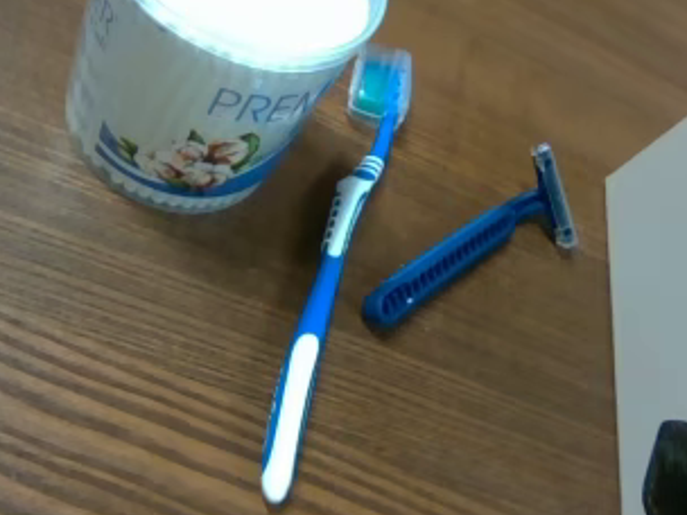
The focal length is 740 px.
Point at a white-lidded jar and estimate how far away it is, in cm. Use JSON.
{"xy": [199, 80], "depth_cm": 18.7}
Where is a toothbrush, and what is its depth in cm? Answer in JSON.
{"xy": [380, 71], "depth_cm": 30.7}
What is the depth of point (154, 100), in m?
0.198
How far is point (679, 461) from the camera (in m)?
0.088
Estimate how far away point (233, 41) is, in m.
0.183
